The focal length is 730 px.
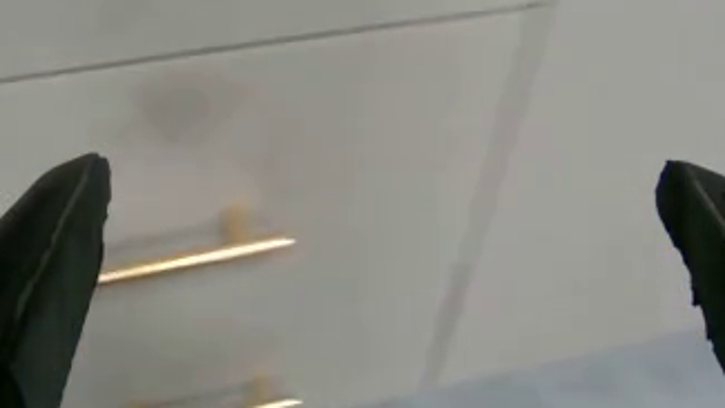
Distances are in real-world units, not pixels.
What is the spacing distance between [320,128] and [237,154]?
0.050 meters

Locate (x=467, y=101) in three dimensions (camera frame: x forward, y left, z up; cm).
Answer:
(44.3, -6.3, 6.2)

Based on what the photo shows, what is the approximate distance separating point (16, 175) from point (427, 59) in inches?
8.92

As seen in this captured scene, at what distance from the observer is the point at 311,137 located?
0.424m

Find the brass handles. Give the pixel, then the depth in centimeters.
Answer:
[195, 259], 44.9 centimeters

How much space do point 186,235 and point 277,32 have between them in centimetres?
15.6

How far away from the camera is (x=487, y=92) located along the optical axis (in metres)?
0.443

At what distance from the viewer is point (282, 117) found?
1.324 feet

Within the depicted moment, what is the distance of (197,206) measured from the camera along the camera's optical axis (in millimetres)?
436

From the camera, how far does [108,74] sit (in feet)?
1.123

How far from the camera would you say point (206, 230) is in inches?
17.92

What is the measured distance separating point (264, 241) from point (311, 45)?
149 mm

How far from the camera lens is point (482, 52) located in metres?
0.414

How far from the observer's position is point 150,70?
0.349 meters

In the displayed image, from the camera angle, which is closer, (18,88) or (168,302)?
(18,88)

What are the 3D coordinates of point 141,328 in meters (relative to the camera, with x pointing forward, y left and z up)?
(0.510, 0.156, -0.088)

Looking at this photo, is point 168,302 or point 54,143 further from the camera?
point 168,302
